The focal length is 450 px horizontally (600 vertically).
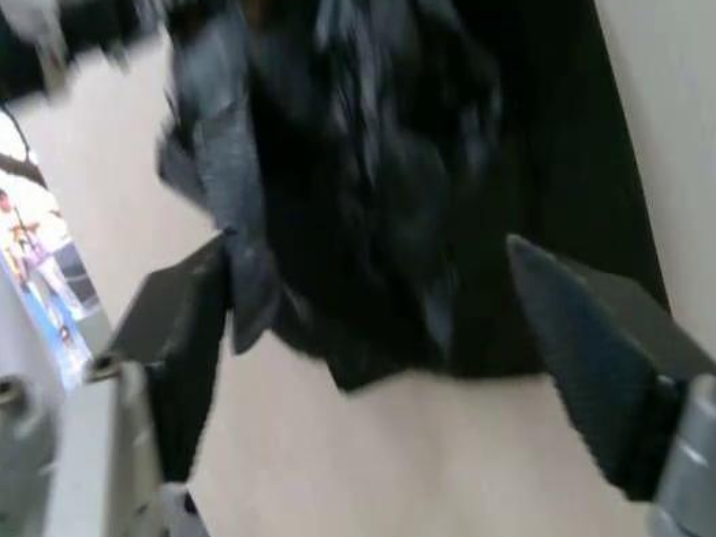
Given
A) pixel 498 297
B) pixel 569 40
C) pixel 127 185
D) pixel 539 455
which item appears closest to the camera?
pixel 569 40

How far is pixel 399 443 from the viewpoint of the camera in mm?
541

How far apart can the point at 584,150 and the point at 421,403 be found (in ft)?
0.912

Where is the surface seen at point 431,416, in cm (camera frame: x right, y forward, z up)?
(8.1, 50.8, -12.3)

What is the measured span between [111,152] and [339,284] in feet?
1.214

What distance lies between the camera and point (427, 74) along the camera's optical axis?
1.037 ft

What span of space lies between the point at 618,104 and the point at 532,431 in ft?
0.877

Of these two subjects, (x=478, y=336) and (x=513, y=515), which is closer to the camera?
(x=478, y=336)

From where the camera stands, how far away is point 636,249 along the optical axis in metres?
0.314

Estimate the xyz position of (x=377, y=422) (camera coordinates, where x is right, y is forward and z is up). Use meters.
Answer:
(0.023, 0.544, -0.139)

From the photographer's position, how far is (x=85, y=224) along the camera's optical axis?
63.8cm

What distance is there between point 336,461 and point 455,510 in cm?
15.5

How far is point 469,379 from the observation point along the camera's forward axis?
0.432 m

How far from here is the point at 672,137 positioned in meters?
0.338

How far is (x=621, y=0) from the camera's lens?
32.2 centimetres

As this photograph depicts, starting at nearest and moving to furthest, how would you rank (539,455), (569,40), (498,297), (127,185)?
(569,40) < (498,297) < (539,455) < (127,185)

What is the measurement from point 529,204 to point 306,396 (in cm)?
35.2

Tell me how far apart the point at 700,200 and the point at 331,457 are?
445 millimetres

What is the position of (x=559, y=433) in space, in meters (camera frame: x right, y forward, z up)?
(0.196, 0.453, -0.121)

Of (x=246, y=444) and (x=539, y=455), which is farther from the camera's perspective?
(x=246, y=444)

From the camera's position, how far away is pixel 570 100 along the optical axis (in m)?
0.295

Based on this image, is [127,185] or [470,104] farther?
[127,185]

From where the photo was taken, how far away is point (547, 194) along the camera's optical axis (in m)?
0.323
